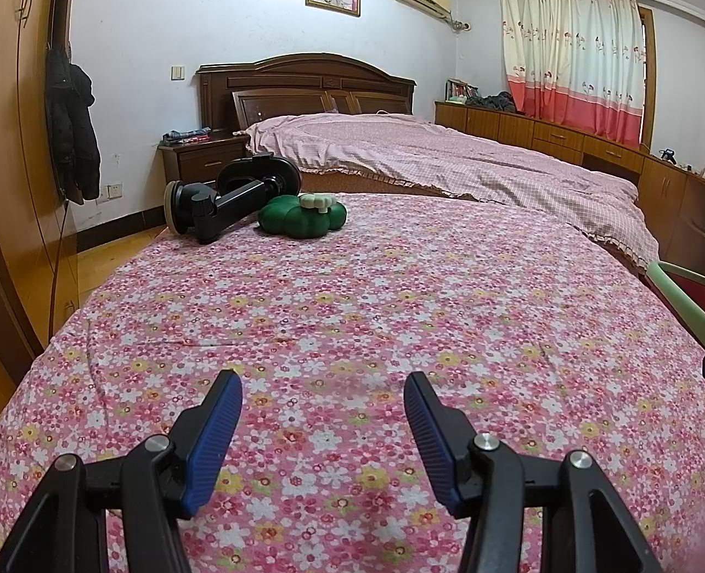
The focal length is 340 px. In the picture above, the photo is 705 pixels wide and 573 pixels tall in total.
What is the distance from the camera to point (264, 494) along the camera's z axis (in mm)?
115

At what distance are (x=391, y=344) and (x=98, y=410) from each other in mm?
174

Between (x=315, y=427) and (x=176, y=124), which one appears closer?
(x=315, y=427)

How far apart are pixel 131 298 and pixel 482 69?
4080 mm

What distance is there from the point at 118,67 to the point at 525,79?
11.331 feet

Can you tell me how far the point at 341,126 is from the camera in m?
1.824

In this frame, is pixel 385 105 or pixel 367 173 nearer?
pixel 367 173

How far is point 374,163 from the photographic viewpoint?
1206mm

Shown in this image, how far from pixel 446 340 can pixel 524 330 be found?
0.064 m

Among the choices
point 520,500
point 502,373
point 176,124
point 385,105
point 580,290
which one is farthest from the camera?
point 385,105

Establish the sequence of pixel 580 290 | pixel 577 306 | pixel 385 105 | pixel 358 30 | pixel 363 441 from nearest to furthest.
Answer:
pixel 363 441 < pixel 577 306 < pixel 580 290 < pixel 358 30 < pixel 385 105

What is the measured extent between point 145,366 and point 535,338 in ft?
0.821

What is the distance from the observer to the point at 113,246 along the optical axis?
1603 mm

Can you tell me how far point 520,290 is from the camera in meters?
0.262

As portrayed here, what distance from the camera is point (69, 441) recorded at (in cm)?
11.2

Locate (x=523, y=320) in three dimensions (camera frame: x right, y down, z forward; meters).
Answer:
(0.125, 0.024, 0.223)

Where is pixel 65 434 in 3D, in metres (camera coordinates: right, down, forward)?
(-0.147, 0.077, 0.115)

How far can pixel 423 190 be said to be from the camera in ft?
3.446

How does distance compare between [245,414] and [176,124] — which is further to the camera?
[176,124]

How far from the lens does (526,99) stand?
8.853ft

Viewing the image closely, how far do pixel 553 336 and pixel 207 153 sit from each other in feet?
5.973

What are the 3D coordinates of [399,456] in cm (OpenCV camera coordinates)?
(2.2, 7.5, 13.5)

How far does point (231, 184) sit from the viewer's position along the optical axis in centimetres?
39.3
